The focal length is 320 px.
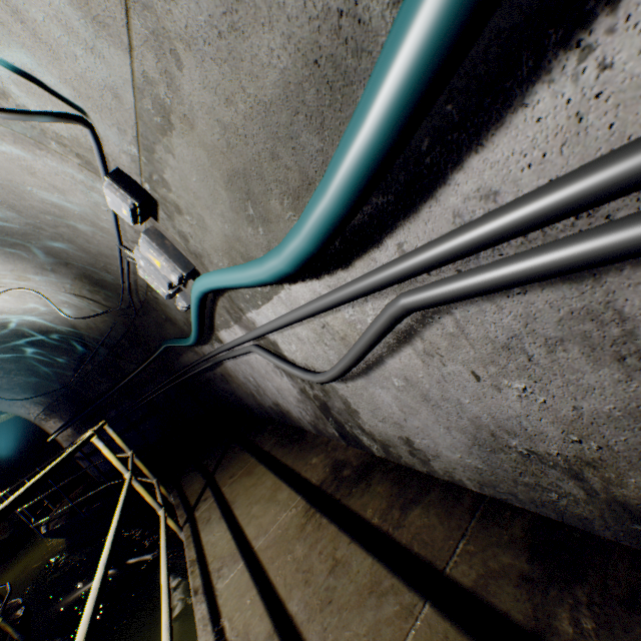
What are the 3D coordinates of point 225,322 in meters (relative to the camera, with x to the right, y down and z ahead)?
(-0.84, 0.01, 2.83)

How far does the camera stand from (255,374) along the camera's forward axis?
3.31 metres

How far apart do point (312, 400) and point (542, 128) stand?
217 centimetres

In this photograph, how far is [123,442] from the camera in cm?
393

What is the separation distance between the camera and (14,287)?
4.57 m

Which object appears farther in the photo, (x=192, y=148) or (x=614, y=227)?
(x=192, y=148)

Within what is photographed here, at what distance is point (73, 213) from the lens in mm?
2797

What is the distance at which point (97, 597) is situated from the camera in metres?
1.28

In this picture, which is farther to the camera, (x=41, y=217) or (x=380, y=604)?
(x=41, y=217)

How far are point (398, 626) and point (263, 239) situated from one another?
1634mm

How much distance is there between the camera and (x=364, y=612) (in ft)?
4.40

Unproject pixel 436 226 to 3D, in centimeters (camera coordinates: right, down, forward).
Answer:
(29, -23, 80)

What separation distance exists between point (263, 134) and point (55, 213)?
115 inches

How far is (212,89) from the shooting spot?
1.01m

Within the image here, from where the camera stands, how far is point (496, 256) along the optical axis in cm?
74

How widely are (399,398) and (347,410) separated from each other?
2.13ft

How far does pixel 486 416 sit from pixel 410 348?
346 millimetres

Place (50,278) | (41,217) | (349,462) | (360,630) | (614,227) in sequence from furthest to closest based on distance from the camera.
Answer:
(50,278) > (41,217) > (349,462) > (360,630) > (614,227)

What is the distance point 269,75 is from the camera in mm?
845

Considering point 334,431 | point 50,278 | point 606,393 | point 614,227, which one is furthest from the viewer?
point 50,278

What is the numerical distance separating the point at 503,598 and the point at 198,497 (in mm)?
3203

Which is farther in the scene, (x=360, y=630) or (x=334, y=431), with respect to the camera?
(x=334, y=431)

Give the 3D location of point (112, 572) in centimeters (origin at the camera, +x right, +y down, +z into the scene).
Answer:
(-365, 442, 563)
